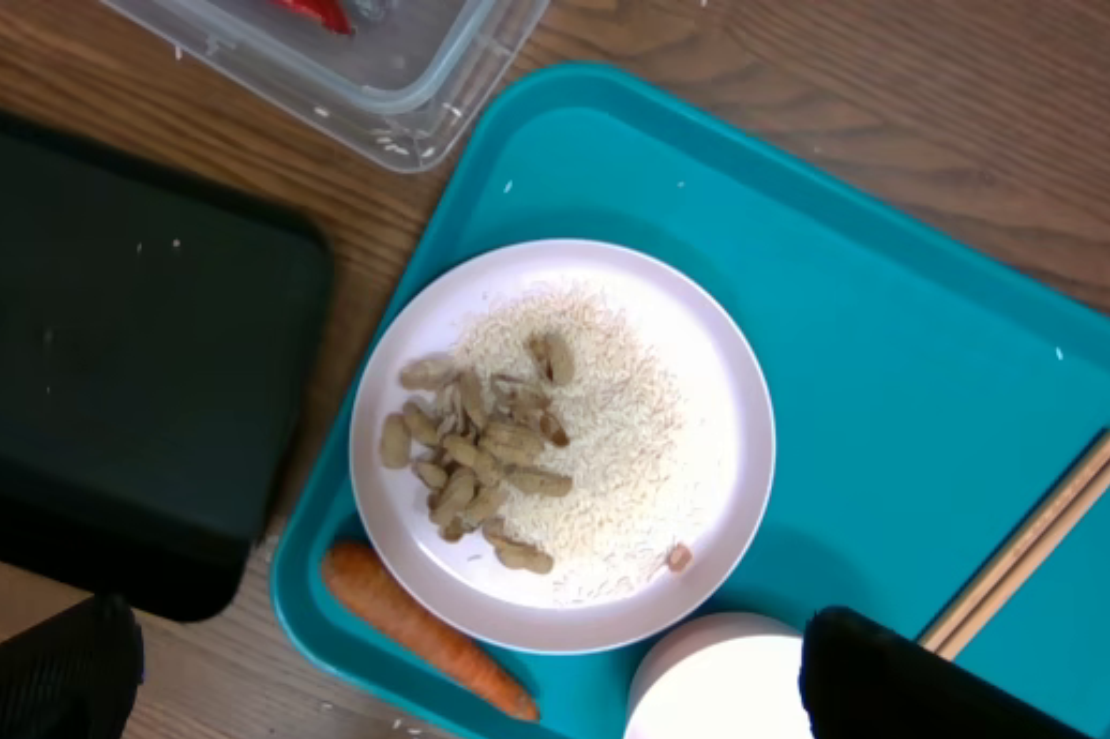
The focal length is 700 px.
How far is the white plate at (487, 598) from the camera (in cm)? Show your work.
Real size ≈ 18.7 cm
Edges: (350, 446), (774, 446)
Apparent size = 774 - 350 = 424 px
Depth = focal length * real size / apparent size = 700 * 18.7 / 424 = 30.9 cm
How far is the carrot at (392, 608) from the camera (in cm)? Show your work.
Real size ≈ 11.6 cm
Edges: (329, 551), (507, 714)
Apparent size = sqrt((507 - 329)^2 + (714 - 551)^2) = 241 px
Depth = focal length * real size / apparent size = 700 * 11.6 / 241 = 33.7 cm
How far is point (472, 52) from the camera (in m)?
0.301
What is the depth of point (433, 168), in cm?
31.2
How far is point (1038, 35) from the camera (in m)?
0.297
